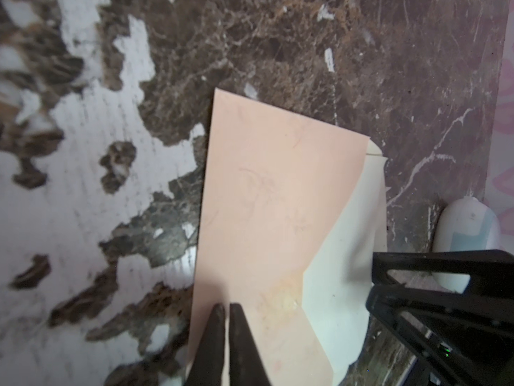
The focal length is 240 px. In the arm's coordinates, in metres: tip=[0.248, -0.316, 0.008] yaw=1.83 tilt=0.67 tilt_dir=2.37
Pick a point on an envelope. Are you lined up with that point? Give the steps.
Envelope: at (292, 229)
Where the gripper would land if it went straight down: (217, 313)
Offset right in the picture ≈ 0.044 m
Offset up in the picture ≈ 0.025 m
Picture right, in the arm's axes = (cos(yaw), sin(yaw)) = (cos(1.83), sin(1.83)) = (-0.256, 0.967)
Picture up, in the arm's axes = (-sin(yaw), cos(yaw)) = (-0.967, -0.256)
Move = offset right × picture right + offset up × picture up = 0.044 × (-0.256, 0.967) + 0.025 × (-0.967, -0.256) = (-0.035, 0.036) m
New position = tip + move = (0.248, -0.316) + (-0.035, 0.036) = (0.213, -0.280) m
Distance to move = √((-0.035)² + 0.036²) = 0.050 m
Lined up (within 0.02 m)? 0.050 ≥ 0.02, so no
